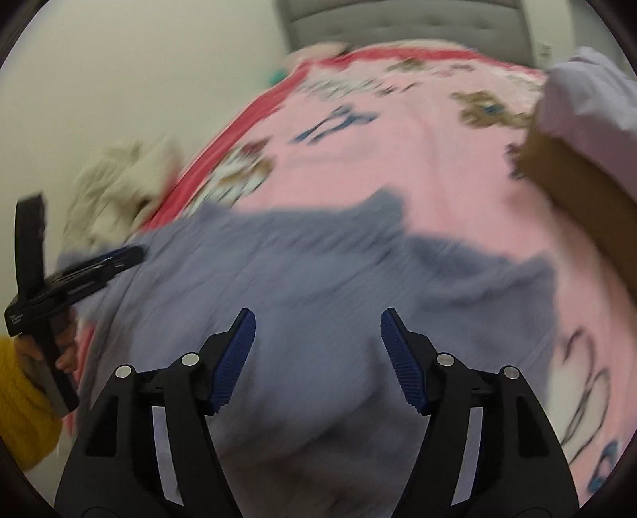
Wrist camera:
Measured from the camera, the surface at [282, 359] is 16.8 cm away.
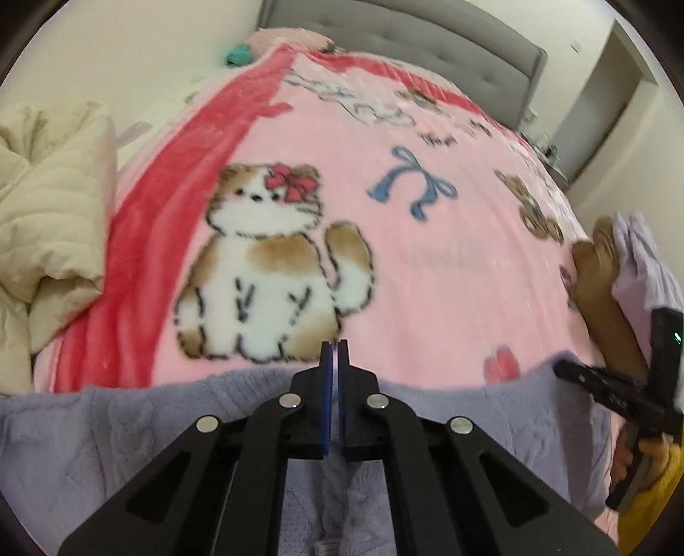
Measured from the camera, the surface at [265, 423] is 6.4 cm away.
